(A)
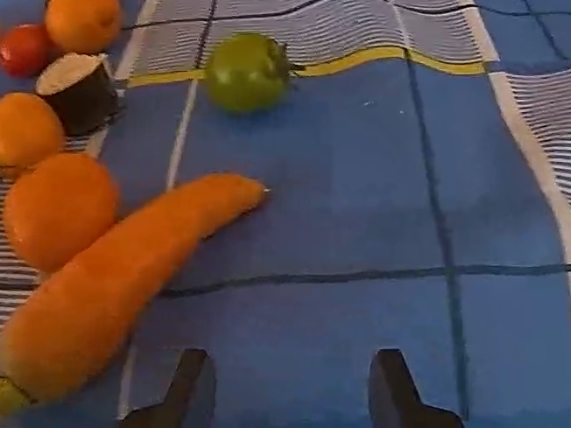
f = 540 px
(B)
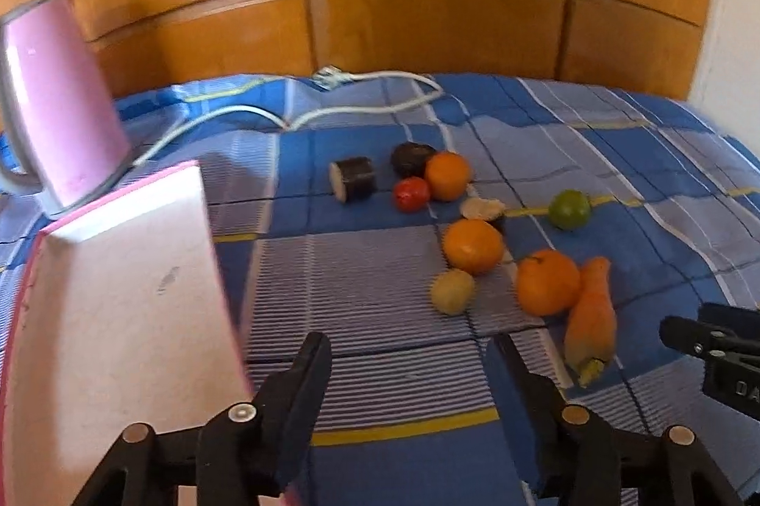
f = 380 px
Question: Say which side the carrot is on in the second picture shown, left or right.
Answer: Right

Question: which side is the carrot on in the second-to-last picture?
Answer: Left

